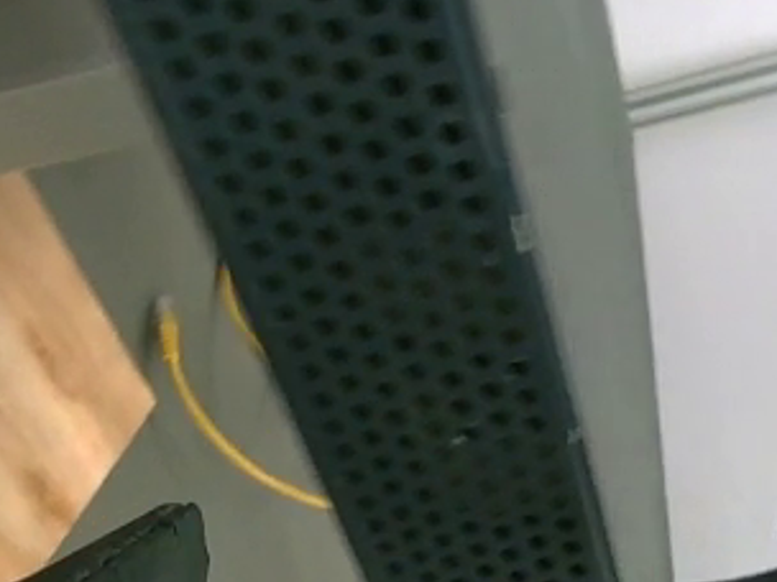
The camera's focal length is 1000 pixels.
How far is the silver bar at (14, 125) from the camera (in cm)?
34.1
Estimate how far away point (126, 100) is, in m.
0.343
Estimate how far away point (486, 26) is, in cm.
11.9
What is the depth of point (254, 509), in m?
0.669
